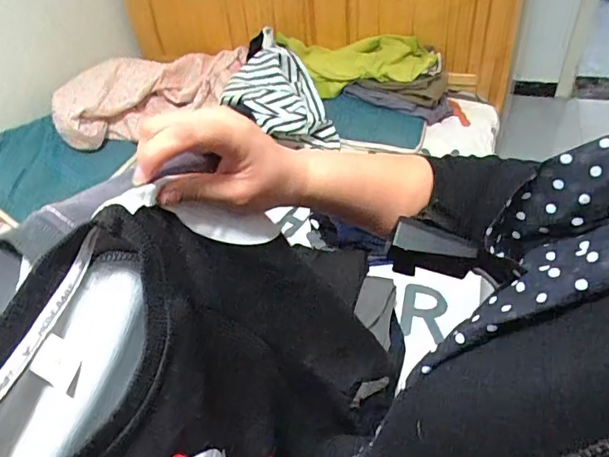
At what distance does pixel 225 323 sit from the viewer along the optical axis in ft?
1.168

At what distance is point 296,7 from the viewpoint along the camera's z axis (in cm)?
141.4

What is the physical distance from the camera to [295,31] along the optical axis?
5.294 feet

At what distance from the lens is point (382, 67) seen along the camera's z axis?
151.4 centimetres

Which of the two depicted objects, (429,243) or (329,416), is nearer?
(429,243)

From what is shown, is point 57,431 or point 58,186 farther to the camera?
point 58,186

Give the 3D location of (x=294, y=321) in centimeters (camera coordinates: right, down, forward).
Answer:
(-0.8, 8.0, 41.1)

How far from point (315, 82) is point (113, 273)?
1257mm

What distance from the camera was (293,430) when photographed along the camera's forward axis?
43.9 cm

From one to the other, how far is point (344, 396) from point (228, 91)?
43.03 inches

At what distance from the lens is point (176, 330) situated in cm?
28.8

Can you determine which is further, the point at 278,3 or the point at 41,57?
the point at 41,57

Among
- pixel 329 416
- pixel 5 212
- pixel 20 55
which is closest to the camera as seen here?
pixel 329 416

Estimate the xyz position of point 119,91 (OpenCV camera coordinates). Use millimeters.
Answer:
(-533, -393, 1376)

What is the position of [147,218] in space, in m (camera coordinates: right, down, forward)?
(-0.090, -0.006, 0.273)

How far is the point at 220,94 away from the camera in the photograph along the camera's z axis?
1474 mm

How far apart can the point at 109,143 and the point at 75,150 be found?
97 mm

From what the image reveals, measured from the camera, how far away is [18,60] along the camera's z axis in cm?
155.9

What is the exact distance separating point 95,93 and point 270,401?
1.201 metres

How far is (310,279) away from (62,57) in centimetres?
154.7

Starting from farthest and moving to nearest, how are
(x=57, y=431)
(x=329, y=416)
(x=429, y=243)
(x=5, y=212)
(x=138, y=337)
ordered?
(x=5, y=212), (x=329, y=416), (x=429, y=243), (x=138, y=337), (x=57, y=431)

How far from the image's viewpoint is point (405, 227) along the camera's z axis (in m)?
0.382

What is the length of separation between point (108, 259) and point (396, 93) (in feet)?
4.304
